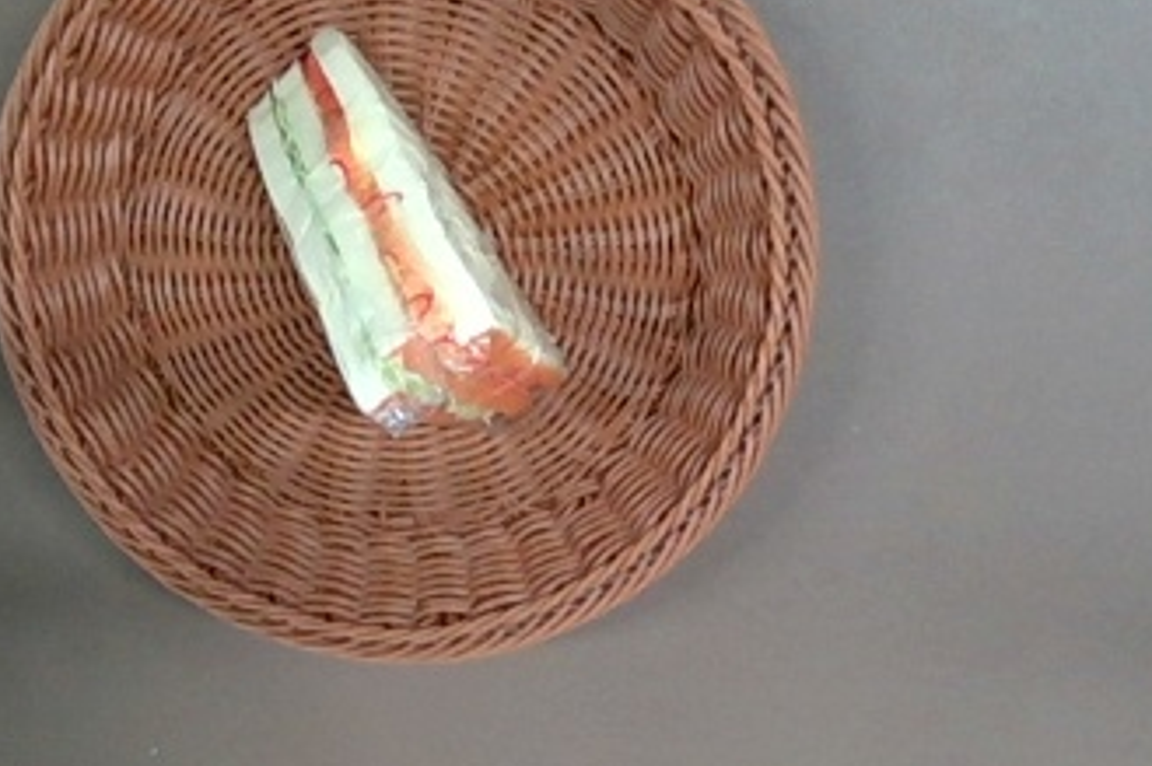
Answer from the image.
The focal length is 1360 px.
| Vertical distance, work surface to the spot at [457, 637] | 2.3 inches |
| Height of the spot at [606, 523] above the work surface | 1.5 inches |
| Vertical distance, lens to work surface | 21.0 inches |
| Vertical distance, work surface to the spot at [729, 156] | 1.5 inches |
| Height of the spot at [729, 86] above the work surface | 1.9 inches |
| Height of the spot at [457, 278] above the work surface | 4.5 inches |
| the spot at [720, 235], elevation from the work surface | 1.1 inches |
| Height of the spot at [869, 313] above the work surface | 0.0 inches |
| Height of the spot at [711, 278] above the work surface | 1.0 inches |
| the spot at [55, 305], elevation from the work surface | 1.4 inches |
